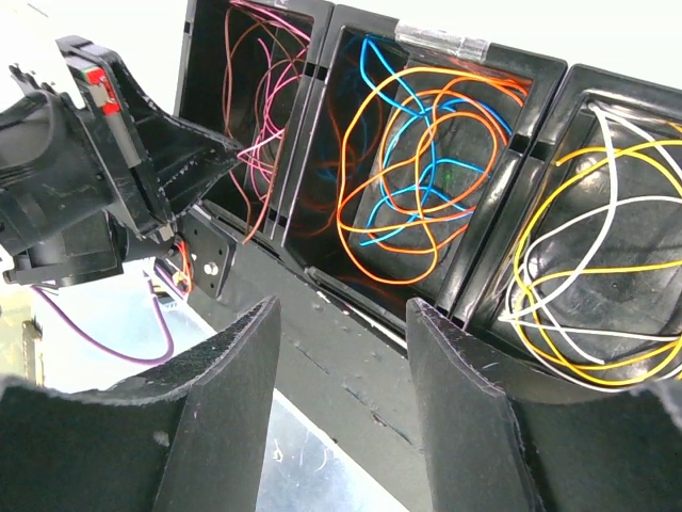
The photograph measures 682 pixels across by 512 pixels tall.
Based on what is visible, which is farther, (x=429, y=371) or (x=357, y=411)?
(x=357, y=411)

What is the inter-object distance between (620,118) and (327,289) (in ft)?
0.664

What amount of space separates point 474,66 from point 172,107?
0.342m

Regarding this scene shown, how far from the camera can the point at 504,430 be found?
2.20 inches

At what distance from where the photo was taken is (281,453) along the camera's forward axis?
42.3 centimetres

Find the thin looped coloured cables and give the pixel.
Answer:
(416, 171)

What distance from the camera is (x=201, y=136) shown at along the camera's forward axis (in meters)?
0.261

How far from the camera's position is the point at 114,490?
4.9cm

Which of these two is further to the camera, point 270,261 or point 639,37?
point 270,261

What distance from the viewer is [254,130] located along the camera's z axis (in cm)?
36.2

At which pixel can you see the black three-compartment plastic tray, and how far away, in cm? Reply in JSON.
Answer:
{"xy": [324, 64], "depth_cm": 22.6}

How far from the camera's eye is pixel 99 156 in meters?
0.201

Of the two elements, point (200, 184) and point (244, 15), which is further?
point (244, 15)

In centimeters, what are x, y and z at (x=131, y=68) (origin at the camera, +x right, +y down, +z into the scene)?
(-23.7, -20.9, 45.5)

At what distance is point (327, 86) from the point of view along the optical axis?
0.230 m

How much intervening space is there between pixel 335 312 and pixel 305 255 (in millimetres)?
76

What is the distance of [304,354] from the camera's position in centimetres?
37.7

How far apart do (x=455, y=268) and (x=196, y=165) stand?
175 millimetres

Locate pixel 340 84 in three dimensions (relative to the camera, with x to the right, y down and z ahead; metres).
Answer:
(-0.003, -0.098, 0.235)
